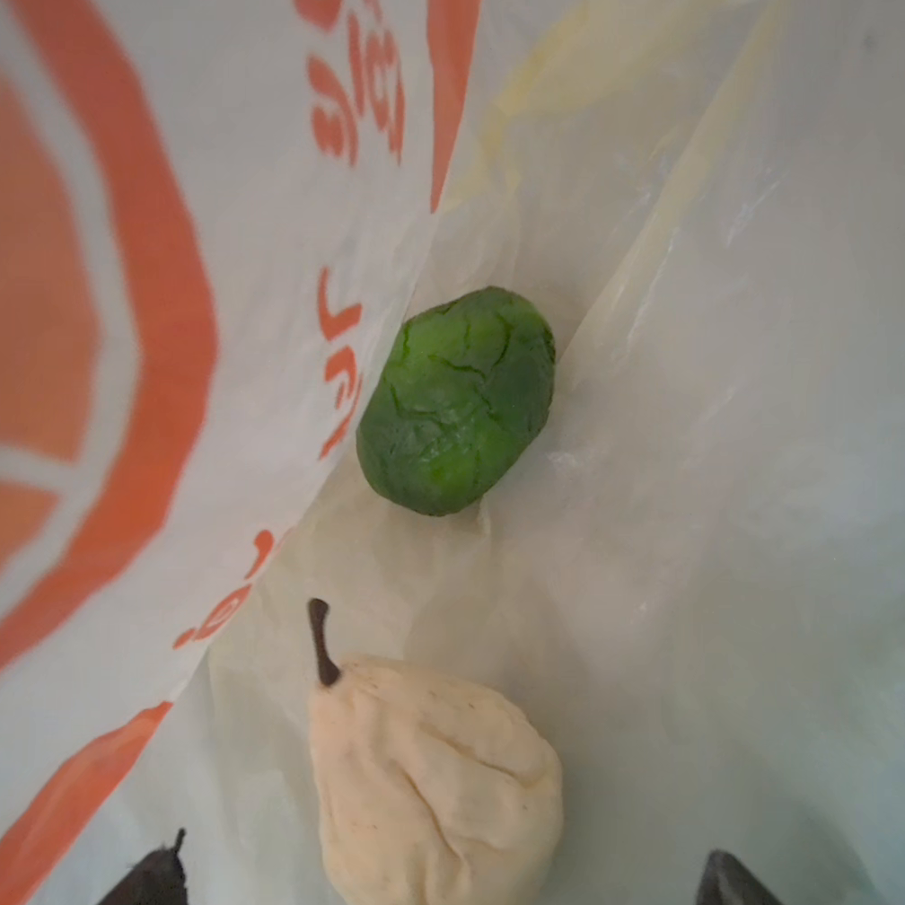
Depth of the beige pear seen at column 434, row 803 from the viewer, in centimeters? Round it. 18 centimeters
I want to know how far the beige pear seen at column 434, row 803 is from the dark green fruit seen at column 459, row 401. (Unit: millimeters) 117 millimeters
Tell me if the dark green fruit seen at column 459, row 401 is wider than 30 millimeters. yes
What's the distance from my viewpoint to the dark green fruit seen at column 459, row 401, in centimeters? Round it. 20 centimeters
